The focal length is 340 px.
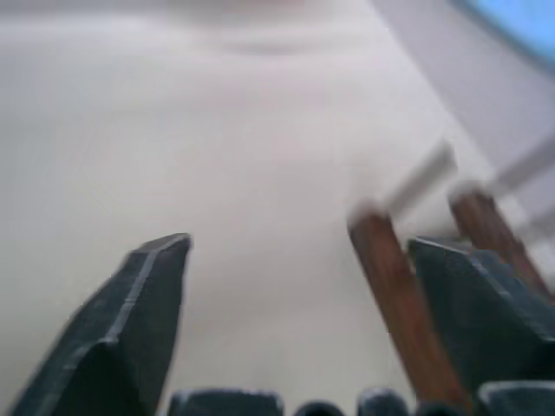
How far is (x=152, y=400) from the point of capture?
0.223 feet

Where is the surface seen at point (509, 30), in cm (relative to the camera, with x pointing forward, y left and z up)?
(41.4, -29.1, 21.7)

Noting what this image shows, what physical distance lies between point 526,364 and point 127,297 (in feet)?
0.244

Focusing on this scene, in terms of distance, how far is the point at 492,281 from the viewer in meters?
0.068

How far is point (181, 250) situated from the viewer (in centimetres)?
9.6

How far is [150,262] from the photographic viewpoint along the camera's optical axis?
0.074 m

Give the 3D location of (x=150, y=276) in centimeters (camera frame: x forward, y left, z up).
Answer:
(7.1, 2.5, -1.4)

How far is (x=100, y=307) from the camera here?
63 mm

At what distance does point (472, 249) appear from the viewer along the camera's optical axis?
0.258ft

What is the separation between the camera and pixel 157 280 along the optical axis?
0.075 meters

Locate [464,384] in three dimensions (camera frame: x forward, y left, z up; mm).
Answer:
(77, -44, -40)

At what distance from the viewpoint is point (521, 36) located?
16.13 inches

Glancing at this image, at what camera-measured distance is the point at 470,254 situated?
0.076 m
